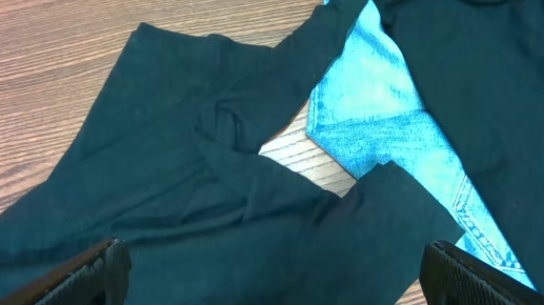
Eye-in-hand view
Moving left or right — which one takes the gripper toward the cloth at pixel [258, 249]?
left
To line up with the blue denim garment at pixel [373, 127], should the gripper slide right or left?
right
Starting from the blue denim garment at pixel [373, 127], which way in the image do you go to reach the cloth at pixel [258, 249]: up or down?
down
Looking at this image, if the gripper moves 20 inches forward, will the fingertips travel beyond the blue denim garment at pixel [373, 127]?
yes
